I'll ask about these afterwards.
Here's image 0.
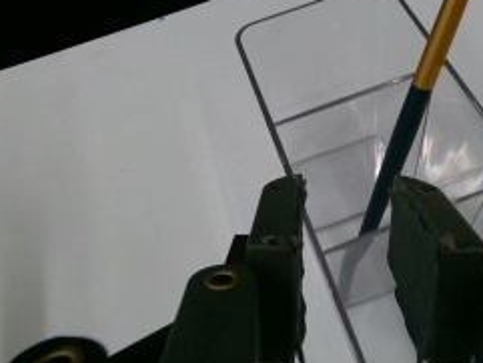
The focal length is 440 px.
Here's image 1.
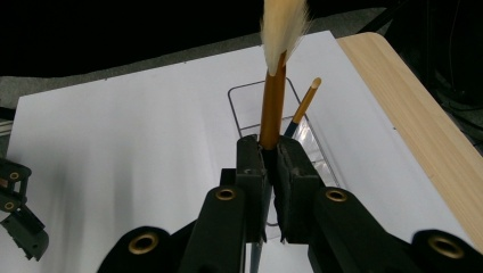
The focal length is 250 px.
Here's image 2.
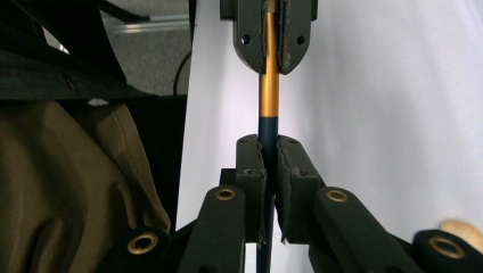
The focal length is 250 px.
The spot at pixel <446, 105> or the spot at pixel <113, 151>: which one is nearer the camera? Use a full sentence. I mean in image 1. Measured from the camera, the closer of the spot at pixel <446, 105> and the spot at pixel <113, 151> is the spot at pixel <113, 151>.
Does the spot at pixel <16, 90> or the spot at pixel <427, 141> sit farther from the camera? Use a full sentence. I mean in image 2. Comparing the spot at pixel <16, 90> with the spot at pixel <427, 141>, the object at greater depth is the spot at pixel <16, 90>.
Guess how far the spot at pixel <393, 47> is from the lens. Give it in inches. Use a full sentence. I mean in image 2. From the look of it, the spot at pixel <393, 47> is 8.7 inches from the camera.
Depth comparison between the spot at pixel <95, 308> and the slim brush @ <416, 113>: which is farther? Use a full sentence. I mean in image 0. Depth comparison of the spot at pixel <95, 308> and the slim brush @ <416, 113>: the farther is the spot at pixel <95, 308>.
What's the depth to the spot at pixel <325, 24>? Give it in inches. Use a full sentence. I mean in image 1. The spot at pixel <325, 24> lies at roughly 55.5 inches from the camera.
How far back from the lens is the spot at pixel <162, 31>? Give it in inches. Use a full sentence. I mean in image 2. Seen from the camera, the spot at pixel <162, 31> lies at a depth of 44.1 inches.
